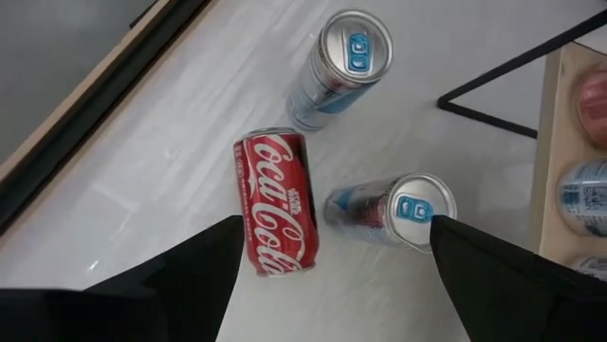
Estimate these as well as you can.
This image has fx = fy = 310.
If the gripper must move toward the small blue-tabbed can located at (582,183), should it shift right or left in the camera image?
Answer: Right
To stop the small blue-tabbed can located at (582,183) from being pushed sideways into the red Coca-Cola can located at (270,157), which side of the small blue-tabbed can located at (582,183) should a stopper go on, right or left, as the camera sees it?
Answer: Left
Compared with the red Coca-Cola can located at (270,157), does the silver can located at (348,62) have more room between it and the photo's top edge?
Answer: No
